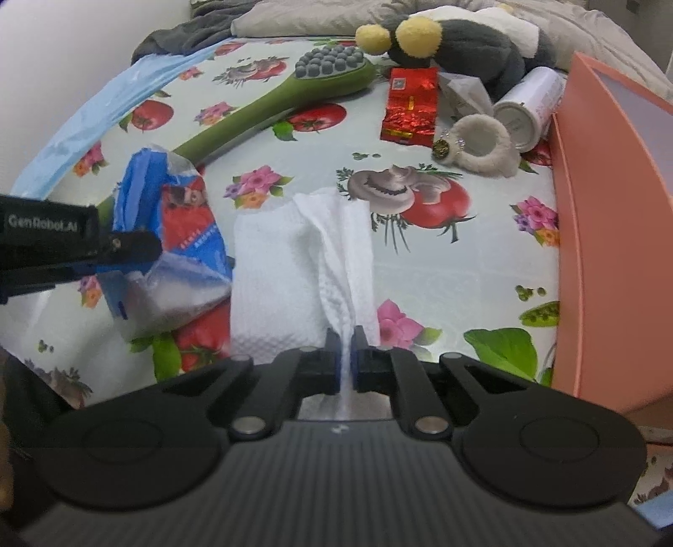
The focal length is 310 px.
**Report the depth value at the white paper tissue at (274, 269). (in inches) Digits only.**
6.9

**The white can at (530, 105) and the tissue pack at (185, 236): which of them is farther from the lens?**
white can

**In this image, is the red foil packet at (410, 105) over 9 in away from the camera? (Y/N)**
Y

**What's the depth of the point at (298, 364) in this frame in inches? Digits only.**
3.5

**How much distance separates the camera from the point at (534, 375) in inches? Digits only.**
6.1

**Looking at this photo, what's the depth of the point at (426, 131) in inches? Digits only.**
11.1

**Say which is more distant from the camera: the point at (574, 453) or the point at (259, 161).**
point at (259, 161)

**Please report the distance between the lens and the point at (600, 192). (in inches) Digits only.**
5.8

